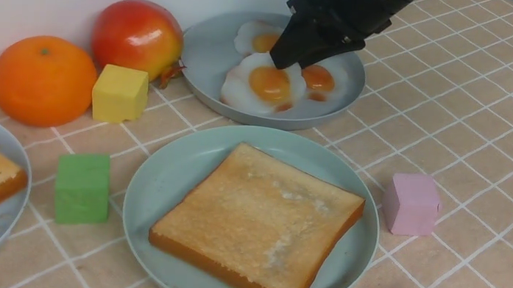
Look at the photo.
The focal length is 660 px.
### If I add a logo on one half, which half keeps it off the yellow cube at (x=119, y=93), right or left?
right

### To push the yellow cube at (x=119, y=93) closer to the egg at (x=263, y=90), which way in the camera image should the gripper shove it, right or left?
right

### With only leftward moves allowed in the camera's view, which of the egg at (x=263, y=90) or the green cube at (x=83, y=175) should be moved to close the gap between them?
the egg

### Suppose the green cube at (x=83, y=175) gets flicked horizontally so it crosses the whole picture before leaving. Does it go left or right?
right

